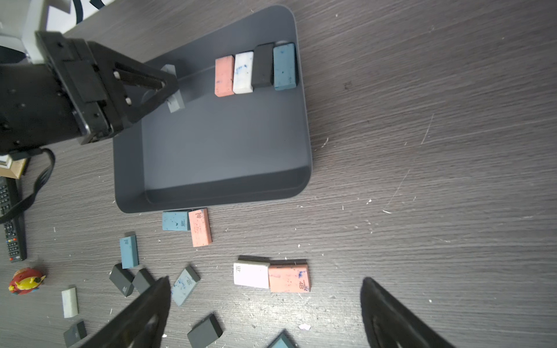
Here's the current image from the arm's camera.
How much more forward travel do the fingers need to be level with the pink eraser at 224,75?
8.4 in

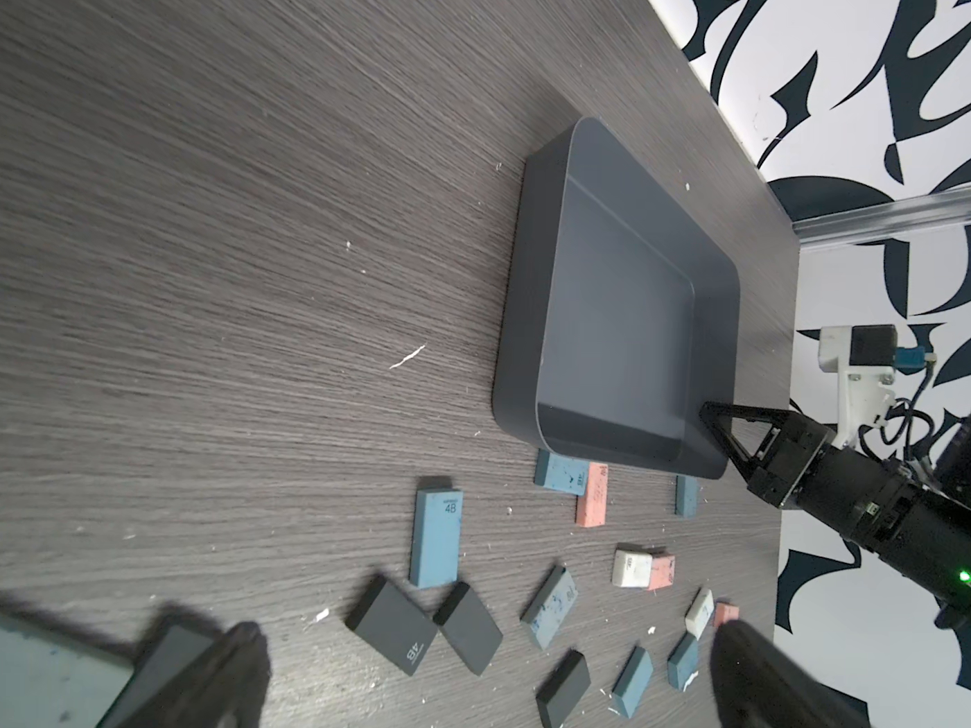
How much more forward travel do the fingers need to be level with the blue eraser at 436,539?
4.5 in

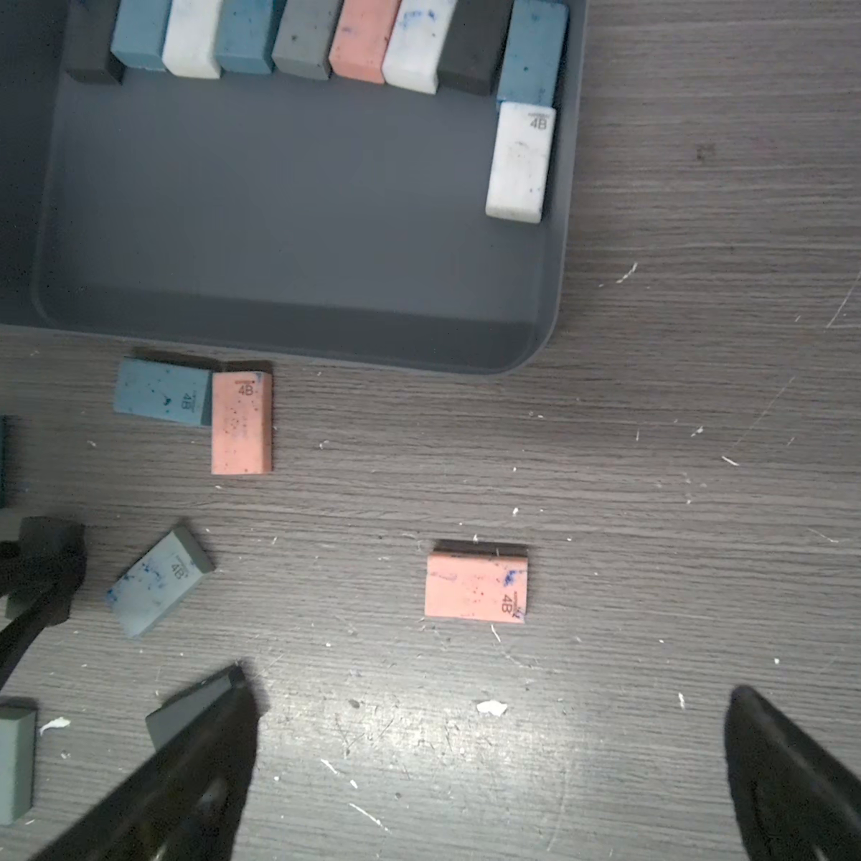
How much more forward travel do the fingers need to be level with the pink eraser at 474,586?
3.8 in

